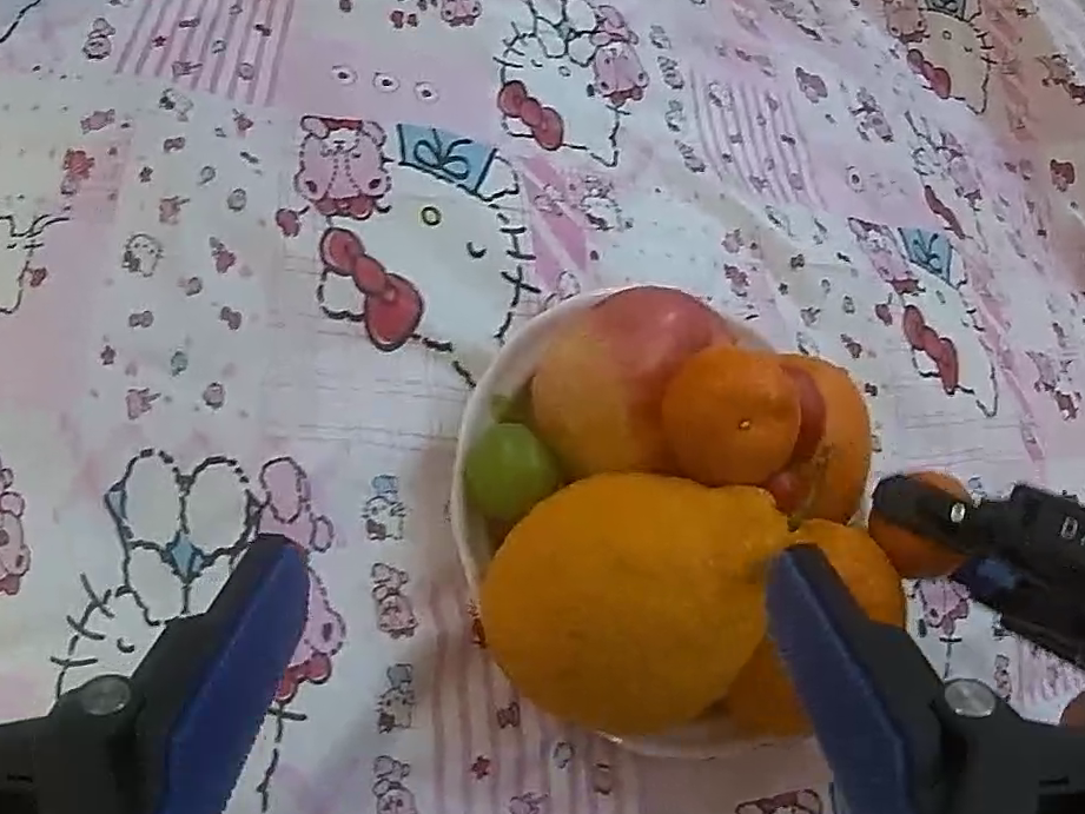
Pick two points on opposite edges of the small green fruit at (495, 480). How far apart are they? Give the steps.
Real size ≈ 3.4 cm
Endpoints: (467, 505), (541, 442)
Size in the image = √((541 - 467)² + (505 - 442)²) = 97 px
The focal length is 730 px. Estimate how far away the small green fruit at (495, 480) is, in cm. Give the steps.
Distance from the camera = focal length · real size / size in the image = 730 · 3.4 / 97 = 25.6 cm
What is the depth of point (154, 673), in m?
0.080
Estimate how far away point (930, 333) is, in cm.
40.7
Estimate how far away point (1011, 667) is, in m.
0.320
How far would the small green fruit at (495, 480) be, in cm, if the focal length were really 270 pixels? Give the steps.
Distance from the camera = focal length · real size / size in the image = 270 · 3.4 / 97 = 9.5 cm
